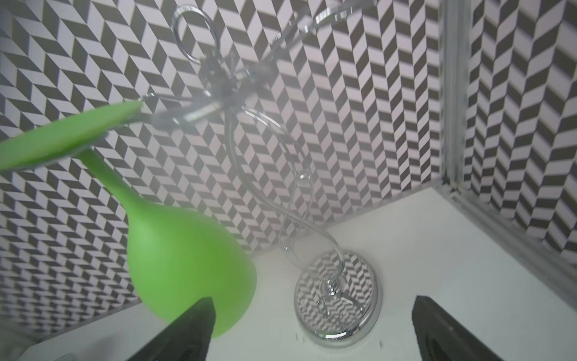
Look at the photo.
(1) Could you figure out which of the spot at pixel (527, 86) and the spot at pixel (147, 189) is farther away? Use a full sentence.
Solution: Comparing the spot at pixel (147, 189) and the spot at pixel (527, 86), the more distant object is the spot at pixel (147, 189).
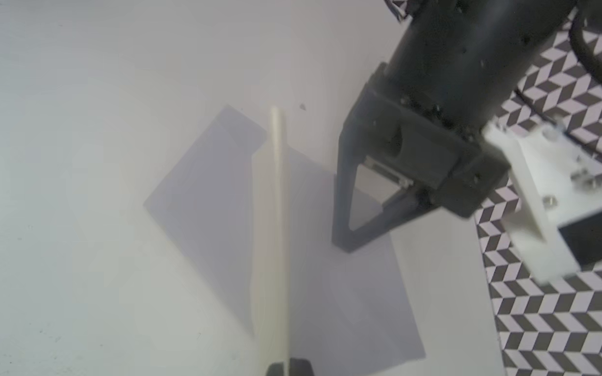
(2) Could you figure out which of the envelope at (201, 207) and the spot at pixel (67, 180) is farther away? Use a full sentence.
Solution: Comparing the spot at pixel (67, 180) and the envelope at (201, 207), the more distant object is the envelope at (201, 207).
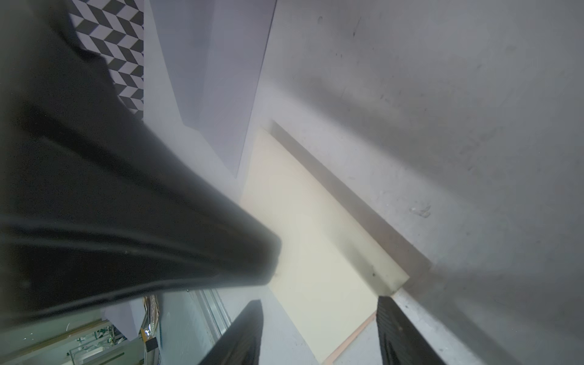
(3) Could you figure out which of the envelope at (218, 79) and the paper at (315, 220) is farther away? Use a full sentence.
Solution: Comparing the paper at (315, 220) and the envelope at (218, 79), the more distant object is the envelope.
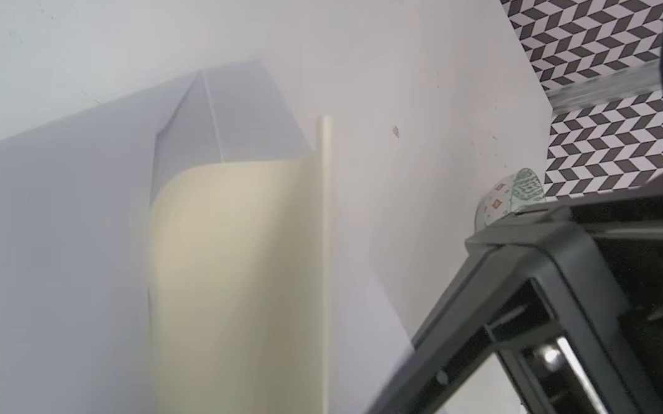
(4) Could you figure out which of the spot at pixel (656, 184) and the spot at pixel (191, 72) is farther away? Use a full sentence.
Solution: Comparing the spot at pixel (191, 72) and the spot at pixel (656, 184), the more distant object is the spot at pixel (191, 72).
